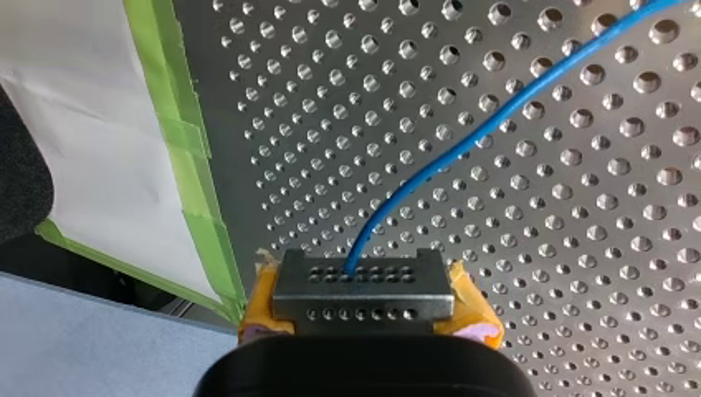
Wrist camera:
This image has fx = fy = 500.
Prompt: Which one is closer up, the surface at 429,111 or the surface at 76,19? Format: JSON
Response: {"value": "surface at 429,111"}

Prompt: Which one is closer up, the surface at 295,68 or the surface at 625,42? Format: JSON
Response: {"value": "surface at 625,42"}

Prompt: Which one is closer up, the perforated counter seen at 579,248 or the surface at 73,151? Format: JSON
Response: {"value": "perforated counter seen at 579,248"}

